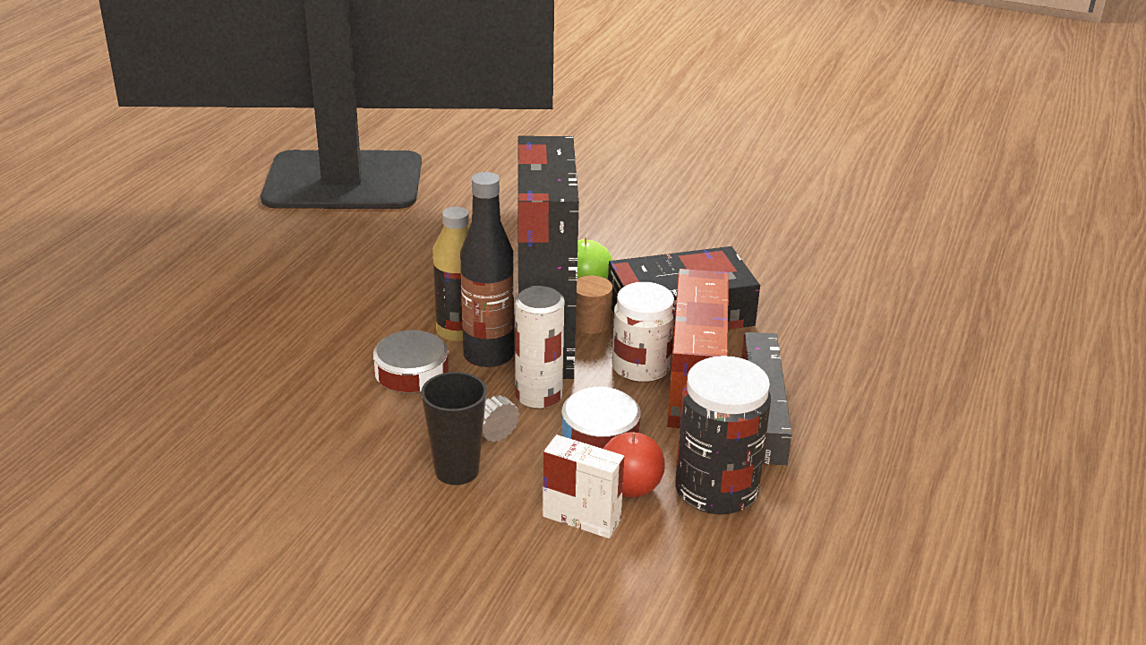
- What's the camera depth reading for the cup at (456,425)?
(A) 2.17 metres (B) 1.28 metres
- (B)
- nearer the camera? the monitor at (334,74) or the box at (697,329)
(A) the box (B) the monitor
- (A)
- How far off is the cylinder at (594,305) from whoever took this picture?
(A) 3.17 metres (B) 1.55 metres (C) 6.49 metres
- (B)
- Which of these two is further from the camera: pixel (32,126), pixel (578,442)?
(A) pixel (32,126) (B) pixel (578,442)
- (A)
